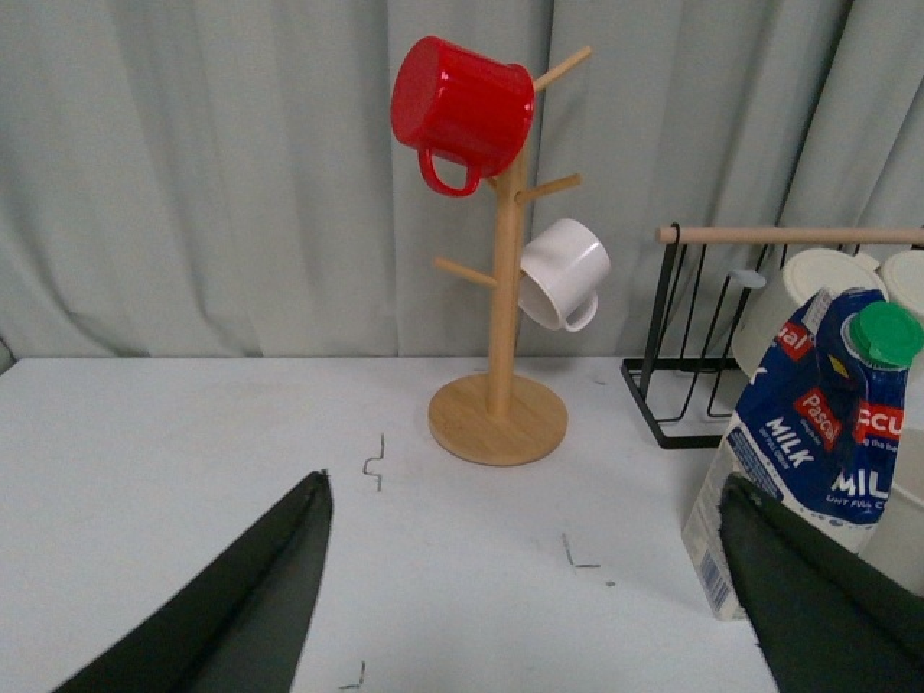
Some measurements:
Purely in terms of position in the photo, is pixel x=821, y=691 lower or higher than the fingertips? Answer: Pixel x=821, y=691 is lower in the photo.
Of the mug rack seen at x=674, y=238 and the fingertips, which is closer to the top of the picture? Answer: The mug rack seen at x=674, y=238 is nearer the top of the picture than the fingertips.
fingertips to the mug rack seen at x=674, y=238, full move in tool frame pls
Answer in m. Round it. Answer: Go 0.16 meters right, 0.08 meters down and 0.37 meters forward.
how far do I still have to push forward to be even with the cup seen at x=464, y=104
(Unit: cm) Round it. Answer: Looks like 29 centimeters.
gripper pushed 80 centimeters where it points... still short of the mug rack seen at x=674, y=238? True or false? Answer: False.
